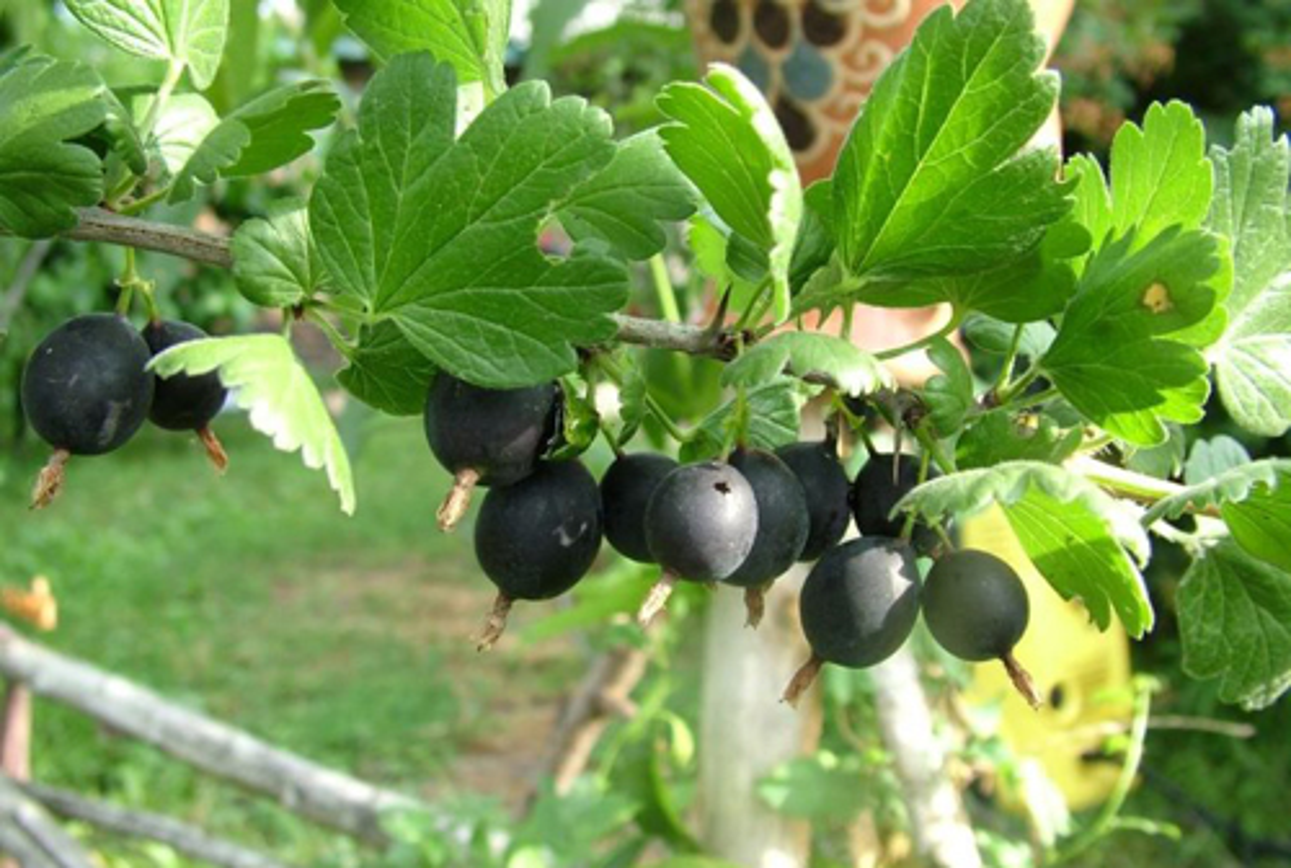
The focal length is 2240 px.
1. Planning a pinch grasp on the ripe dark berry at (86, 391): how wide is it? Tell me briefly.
The true width of the ripe dark berry at (86, 391) is 1.5 centimeters.
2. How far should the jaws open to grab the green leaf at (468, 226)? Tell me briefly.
Edge to edge, the green leaf at (468, 226) spans 3.9 centimeters.
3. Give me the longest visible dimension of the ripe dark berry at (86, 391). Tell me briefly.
Along its longest axis, the ripe dark berry at (86, 391) measures 2.5 centimeters.
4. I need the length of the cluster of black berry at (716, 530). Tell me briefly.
The actual length of the cluster of black berry at (716, 530) is close to 7.2 centimeters.
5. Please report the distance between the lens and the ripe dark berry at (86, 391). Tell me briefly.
The range from the camera to the ripe dark berry at (86, 391) is 26.4 centimeters.
